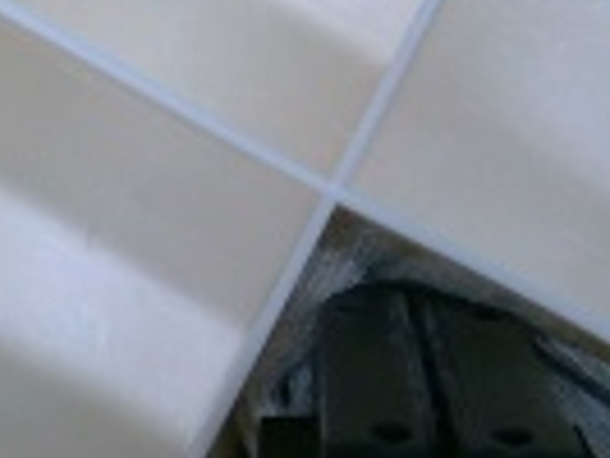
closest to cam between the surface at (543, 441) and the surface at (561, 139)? surface at (543, 441)
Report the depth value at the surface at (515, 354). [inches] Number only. 3.5
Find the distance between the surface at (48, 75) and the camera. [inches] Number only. 5.3
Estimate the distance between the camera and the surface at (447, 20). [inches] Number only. 5.3
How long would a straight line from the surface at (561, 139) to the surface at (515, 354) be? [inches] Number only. 2.1
